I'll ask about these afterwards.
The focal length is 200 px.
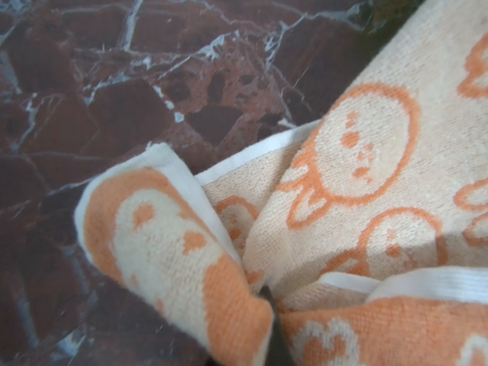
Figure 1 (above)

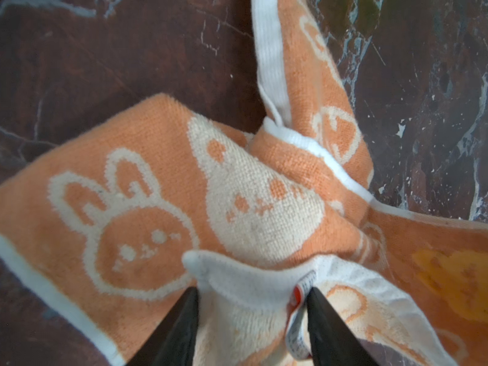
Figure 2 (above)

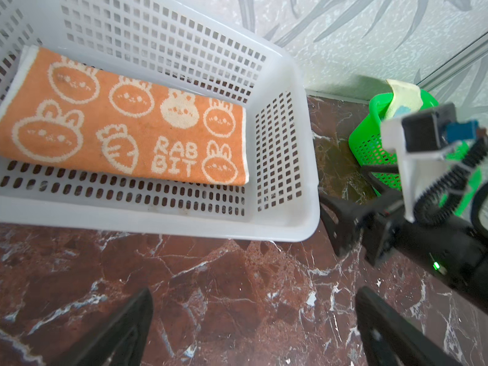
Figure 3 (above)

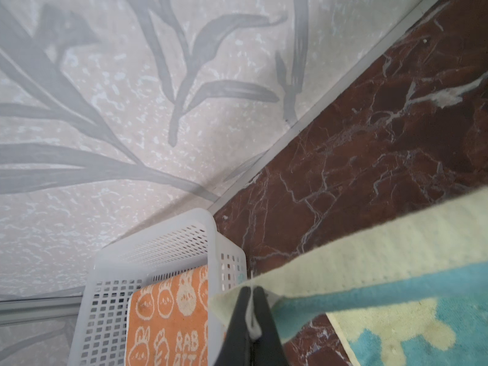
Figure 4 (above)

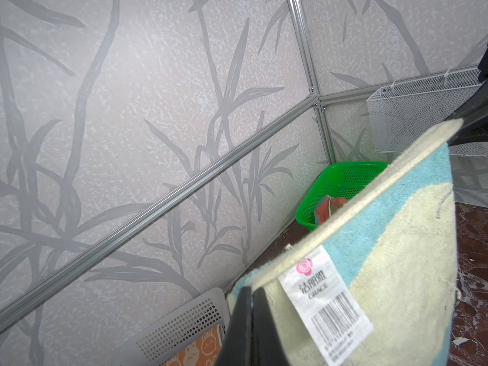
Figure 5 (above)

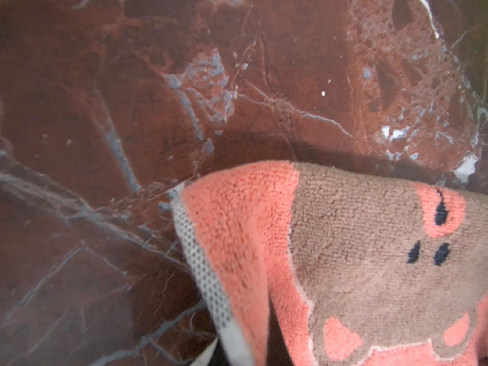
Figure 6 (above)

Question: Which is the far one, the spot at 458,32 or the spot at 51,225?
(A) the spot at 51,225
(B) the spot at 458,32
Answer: B

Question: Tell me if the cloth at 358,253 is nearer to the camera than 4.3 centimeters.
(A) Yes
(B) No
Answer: B

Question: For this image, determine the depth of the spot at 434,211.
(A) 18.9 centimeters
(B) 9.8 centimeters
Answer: B

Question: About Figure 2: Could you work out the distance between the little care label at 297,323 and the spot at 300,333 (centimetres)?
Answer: 0.6 centimeters

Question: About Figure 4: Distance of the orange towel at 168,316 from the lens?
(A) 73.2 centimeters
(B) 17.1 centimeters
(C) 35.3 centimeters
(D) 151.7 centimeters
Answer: C

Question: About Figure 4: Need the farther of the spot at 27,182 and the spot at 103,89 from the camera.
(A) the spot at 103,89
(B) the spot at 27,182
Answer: B

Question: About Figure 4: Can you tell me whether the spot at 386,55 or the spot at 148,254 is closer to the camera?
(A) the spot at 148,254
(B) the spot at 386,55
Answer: B

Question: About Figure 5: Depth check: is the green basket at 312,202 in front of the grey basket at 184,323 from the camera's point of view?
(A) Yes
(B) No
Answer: B

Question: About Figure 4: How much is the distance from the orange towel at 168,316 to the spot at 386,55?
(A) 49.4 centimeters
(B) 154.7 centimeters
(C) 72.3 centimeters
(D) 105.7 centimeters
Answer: A

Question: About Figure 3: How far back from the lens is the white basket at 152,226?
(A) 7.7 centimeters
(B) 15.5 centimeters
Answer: B

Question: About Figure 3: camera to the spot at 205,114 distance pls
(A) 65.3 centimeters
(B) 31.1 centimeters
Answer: B

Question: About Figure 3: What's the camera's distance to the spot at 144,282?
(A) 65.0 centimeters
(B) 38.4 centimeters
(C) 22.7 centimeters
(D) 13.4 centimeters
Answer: C

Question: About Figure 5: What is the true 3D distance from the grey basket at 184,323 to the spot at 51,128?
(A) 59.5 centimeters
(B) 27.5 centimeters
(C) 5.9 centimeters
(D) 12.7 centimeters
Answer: A

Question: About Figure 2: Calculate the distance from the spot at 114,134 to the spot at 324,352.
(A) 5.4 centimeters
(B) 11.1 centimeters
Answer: B

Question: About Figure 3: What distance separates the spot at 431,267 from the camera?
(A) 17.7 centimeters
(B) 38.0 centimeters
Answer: A

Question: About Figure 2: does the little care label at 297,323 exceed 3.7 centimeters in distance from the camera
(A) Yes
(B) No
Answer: A

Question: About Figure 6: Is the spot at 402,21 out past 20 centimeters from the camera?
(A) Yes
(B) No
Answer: B

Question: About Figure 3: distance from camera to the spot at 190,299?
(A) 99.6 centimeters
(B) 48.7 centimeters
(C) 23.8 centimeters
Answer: C

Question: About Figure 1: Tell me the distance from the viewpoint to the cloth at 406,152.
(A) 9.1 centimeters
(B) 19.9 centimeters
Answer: A

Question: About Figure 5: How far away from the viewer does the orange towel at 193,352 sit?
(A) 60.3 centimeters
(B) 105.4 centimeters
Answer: A

